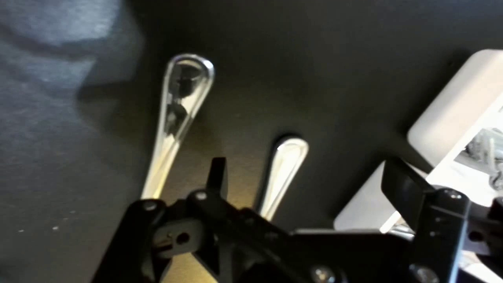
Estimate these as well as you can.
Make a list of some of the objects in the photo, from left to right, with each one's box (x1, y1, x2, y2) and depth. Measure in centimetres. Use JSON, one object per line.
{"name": "silver metal spoon", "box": [141, 54, 215, 199], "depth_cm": 14.7}
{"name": "silver metal spoon", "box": [259, 138, 309, 221], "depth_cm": 19.0}
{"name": "white plastic container", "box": [334, 50, 503, 233], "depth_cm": 17.4}

